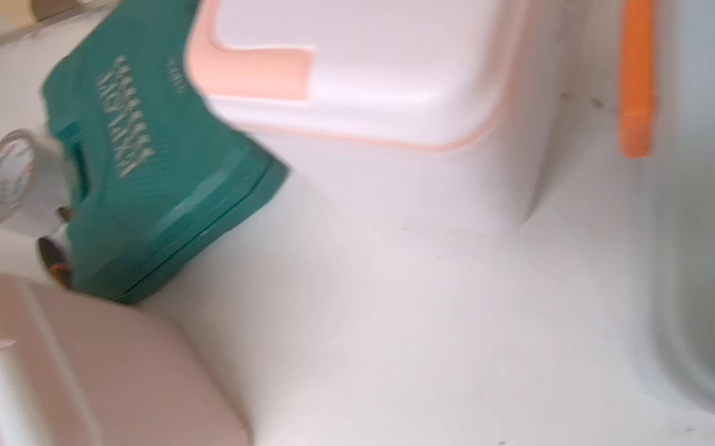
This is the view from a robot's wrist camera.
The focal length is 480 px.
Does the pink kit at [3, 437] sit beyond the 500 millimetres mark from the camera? No.
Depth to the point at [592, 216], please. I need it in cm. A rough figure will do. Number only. 28
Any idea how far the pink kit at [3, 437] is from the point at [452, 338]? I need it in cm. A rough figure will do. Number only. 24
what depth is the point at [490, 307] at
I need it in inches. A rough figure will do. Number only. 11
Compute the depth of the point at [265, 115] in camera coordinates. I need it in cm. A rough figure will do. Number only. 21
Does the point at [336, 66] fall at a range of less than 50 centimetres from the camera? Yes.
